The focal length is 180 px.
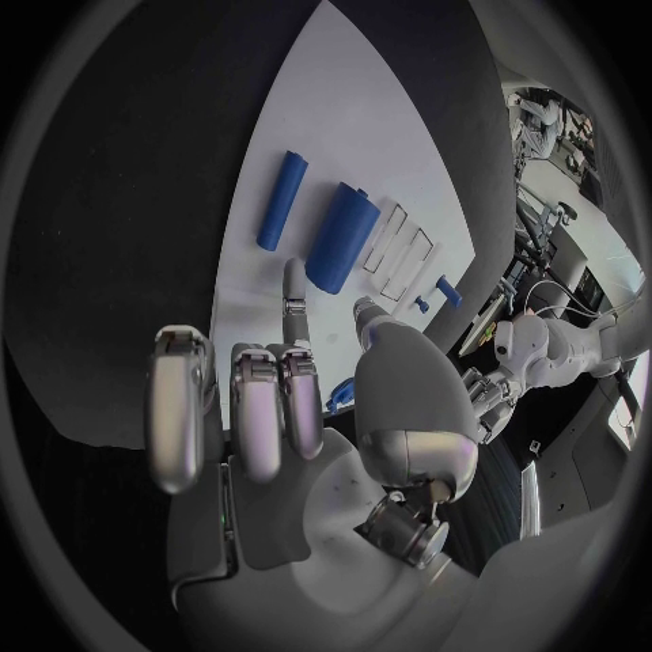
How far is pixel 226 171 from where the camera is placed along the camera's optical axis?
0.09 m

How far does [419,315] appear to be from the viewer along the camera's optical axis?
0.933 ft

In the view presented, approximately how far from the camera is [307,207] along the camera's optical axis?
119 mm

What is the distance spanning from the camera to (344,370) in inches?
11.34

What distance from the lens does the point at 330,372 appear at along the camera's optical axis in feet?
0.90

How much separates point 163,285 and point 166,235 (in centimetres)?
3.3

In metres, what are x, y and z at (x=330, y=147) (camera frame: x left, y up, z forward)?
(-0.005, 0.095, 0.098)

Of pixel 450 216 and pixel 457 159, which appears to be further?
pixel 450 216

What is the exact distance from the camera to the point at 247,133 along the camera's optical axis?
0.08 metres

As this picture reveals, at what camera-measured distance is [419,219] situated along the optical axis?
6.56 inches

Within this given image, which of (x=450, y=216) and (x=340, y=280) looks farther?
(x=450, y=216)

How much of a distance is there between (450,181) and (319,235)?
0.17 metres

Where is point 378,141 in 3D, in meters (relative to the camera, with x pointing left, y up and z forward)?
(-0.042, 0.110, 0.106)

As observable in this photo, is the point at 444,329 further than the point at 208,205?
Yes

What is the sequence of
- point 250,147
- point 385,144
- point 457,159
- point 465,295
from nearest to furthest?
1. point 250,147
2. point 385,144
3. point 457,159
4. point 465,295

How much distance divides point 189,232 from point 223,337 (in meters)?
0.08

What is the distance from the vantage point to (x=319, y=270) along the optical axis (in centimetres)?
12.3

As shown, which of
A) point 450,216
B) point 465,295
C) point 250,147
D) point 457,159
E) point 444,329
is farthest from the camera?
point 444,329

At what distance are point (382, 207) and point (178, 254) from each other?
0.16 m

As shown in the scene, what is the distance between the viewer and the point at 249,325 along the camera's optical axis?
0.16 meters

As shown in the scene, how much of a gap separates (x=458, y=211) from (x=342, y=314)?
7.60 inches

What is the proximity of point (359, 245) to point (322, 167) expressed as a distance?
0.164ft

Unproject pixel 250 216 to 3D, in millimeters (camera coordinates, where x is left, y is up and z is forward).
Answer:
(47, 57, 105)
